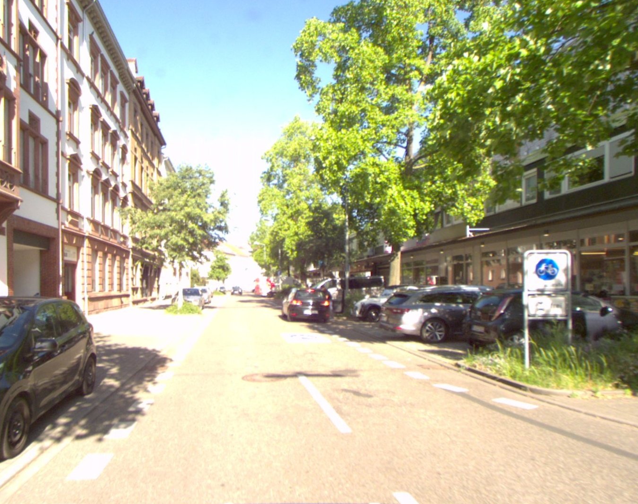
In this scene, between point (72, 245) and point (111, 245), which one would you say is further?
point (111, 245)

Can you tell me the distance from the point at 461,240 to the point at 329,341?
13.3 meters

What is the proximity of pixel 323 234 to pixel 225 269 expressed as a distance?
38.9m

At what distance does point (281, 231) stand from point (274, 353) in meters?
35.9

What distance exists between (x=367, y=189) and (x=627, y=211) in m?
8.35

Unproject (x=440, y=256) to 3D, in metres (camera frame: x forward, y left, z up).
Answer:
(31.17, -7.55, -0.38)

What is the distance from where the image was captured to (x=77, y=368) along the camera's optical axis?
523cm

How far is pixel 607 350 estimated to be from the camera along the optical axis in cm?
820

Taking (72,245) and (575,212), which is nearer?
(72,245)

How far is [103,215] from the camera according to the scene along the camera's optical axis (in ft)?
74.0

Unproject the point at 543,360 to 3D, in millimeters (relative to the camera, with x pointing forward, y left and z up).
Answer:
(8282, -3700, -1904)

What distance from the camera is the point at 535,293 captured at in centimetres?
809

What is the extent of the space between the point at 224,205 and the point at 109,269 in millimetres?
8104

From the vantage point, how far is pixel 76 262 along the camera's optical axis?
19.2 meters

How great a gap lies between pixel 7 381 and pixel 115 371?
188 inches

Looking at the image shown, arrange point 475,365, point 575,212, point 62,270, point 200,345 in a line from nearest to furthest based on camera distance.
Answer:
1. point 475,365
2. point 200,345
3. point 62,270
4. point 575,212

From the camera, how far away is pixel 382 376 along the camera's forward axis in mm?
8182

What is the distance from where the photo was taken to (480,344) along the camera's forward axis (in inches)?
409

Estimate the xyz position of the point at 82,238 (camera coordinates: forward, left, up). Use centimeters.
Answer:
(1951, 1175, 74)

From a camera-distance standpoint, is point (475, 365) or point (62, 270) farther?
point (62, 270)

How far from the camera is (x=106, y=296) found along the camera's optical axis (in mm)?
22394

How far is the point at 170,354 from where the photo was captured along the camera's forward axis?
10.4 metres

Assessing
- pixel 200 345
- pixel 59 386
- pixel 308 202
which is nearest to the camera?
pixel 59 386
